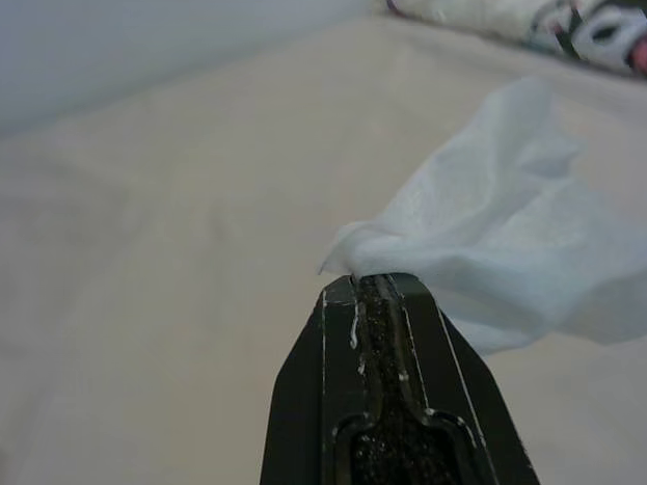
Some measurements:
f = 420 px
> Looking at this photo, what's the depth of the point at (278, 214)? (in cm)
38.4cm
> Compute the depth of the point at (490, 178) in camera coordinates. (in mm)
131mm
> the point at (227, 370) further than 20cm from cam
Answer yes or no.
yes
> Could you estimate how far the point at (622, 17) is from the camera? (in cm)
40.3cm
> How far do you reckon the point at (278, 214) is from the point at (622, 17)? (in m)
0.377m
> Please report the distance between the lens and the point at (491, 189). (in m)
0.129m
